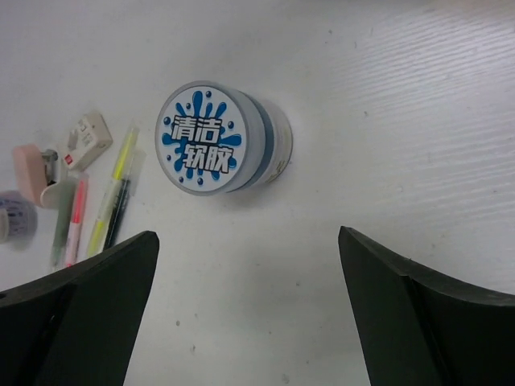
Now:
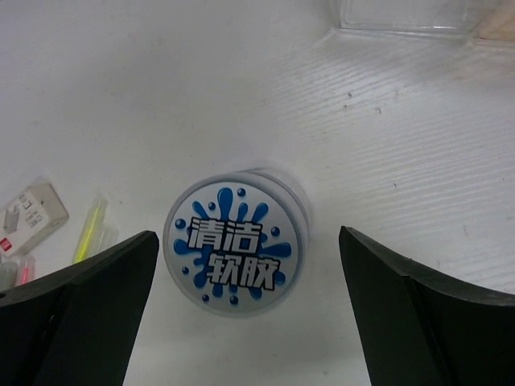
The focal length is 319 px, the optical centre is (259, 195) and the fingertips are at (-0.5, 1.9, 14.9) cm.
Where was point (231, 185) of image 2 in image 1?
[202, 88]
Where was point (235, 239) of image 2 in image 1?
[203, 132]
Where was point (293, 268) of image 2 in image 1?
[242, 154]
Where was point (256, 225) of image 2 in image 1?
[218, 120]
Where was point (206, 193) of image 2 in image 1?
[185, 95]
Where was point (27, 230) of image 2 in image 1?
[82, 148]
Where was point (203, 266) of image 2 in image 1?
[180, 154]
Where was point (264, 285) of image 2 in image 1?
[221, 169]
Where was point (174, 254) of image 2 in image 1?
[162, 145]
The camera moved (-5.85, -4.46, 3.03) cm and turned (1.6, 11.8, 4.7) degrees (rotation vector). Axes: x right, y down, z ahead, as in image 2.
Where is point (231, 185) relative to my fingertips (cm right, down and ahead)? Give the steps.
In image 1: (202, 88)
Lens distortion: small
Corrected for the turn = (202, 88) rotated by (-1.6, -11.8, -4.7) degrees = (123, 99)
Shift in x = 123 - 231 = -108 px
Pixels from centre = 123 - 259 = -136 px
Depth = (focal length * move right - pixels from centre * move ahead) / shift = (319 * (-5.85) - (-136) * 3.03) / (-108) = (-1866.15 - (-412.08)) / (-108) = -1454.07 / (-108) = 13.5 cm
Right of the camera = (x - centre x) * depth / focal length = (231 - 259) * 13.5 / 319 = -1.2 cm
Down from the camera = (y - centre y) * depth / focal length = (185 - 195) * 13.5 / 319 = -0.4 cm
From the fingertips = (right, down, depth) - fingertips = (-1.2, -0.4, 13.5) - (-0.5, 1.9, 14.9) = (-0.7, -2.3, -1.4) cm
Between the fingers? no
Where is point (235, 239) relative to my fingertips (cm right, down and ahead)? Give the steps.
In image 1: (203, 132)
Lens distortion: small
Corrected for the turn = (203, 132) rotated by (-1.6, -11.8, -4.7) degrees = (127, 145)
Shift in x = 127 - 235 = -108 px
Pixels from centre = 127 - 259 = -132 px
Depth = (focal length * move right - pixels from centre * move ahead) / shift = (319 * (-5.85) - (-132) * 3.03) / (-108) = (-1866.15 - (-399.96)) / (-108) = -1466.19 / (-108) = 13.6 cm
Right of the camera = (x - centre x) * depth / focal length = (235 - 259) * 13.6 / 319 = -1.0 cm
Down from the camera = (y - centre y) * depth / focal length = (239 - 195) * 13.6 / 319 = 1.9 cm
From the fingertips = (right, down, depth) - fingertips = (-1.0, 1.9, 13.6) - (-0.5, 1.9, 14.9) = (-0.5, 0.0, -1.3) cm
Between the fingers? maybe
